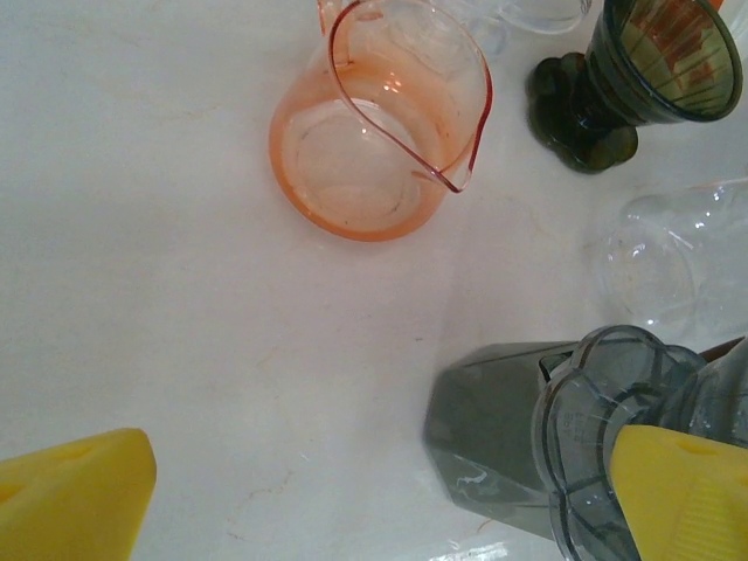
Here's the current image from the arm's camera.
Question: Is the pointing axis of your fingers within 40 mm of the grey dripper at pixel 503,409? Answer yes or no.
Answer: No.

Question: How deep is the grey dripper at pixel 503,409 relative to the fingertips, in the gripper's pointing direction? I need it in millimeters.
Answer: 75 mm.

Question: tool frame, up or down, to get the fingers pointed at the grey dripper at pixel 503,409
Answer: Down.

